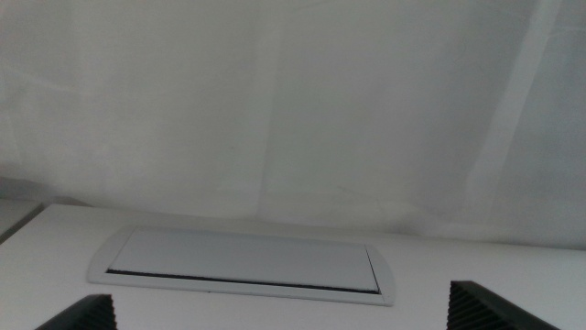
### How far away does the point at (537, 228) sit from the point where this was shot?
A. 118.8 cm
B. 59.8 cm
B

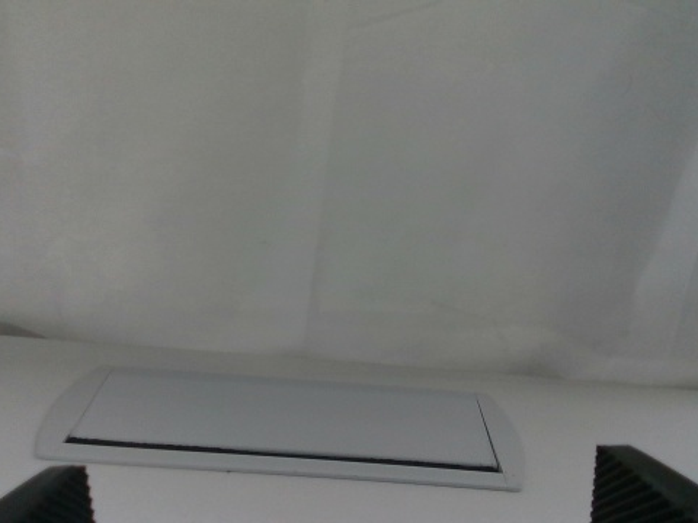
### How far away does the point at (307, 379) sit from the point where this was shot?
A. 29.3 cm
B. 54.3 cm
B

